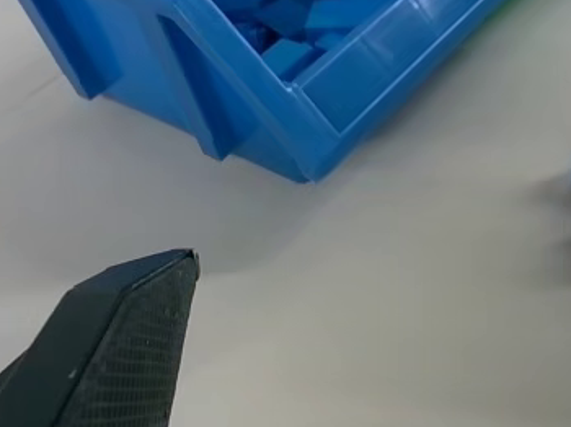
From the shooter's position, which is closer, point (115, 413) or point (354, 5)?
point (115, 413)

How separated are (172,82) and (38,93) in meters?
0.140

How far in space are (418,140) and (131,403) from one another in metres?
0.176

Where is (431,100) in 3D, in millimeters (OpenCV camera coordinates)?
(57, -44, 247)

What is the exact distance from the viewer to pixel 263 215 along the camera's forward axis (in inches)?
8.98

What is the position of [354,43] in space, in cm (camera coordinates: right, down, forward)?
(2.3, -5.6, 21.1)

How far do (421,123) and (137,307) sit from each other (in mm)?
180

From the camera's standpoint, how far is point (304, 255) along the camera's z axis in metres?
0.207

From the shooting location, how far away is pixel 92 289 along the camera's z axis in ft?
0.260

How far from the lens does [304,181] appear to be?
0.763ft

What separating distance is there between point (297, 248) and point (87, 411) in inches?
5.79

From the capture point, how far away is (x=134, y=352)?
0.252 ft

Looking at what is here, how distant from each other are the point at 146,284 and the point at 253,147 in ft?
0.529

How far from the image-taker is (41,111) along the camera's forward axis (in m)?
0.324

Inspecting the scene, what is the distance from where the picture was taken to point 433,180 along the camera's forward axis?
21.4cm

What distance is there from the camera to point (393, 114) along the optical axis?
24.8 centimetres

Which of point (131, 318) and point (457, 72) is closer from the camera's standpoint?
point (131, 318)

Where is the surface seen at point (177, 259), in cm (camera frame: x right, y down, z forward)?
(-1.5, 0.7, 9.6)

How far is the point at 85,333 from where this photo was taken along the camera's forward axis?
71mm
